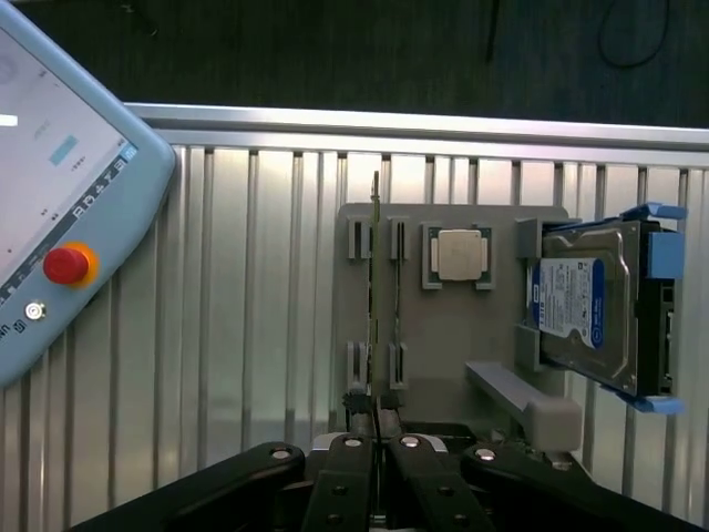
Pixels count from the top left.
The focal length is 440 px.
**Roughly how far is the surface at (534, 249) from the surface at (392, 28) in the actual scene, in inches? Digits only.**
44.0

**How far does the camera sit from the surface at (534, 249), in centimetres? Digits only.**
35.9

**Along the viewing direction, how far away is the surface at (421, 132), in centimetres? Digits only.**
39.6

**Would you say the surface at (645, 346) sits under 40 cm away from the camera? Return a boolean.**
True

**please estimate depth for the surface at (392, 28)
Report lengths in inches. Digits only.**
49.0

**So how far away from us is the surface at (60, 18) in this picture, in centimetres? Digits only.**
120.7

